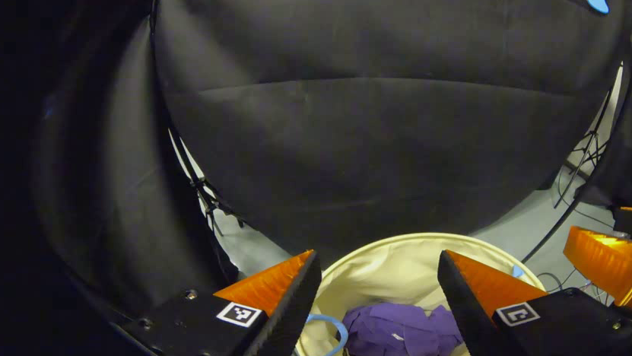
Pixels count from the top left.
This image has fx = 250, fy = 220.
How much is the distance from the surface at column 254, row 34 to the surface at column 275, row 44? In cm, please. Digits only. 5.0
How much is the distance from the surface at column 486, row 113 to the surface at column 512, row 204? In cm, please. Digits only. 52.2
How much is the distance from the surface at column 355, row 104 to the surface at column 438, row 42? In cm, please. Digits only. 22.8
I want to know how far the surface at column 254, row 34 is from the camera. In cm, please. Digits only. 37.9
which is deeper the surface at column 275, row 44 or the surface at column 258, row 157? surface at column 258, row 157
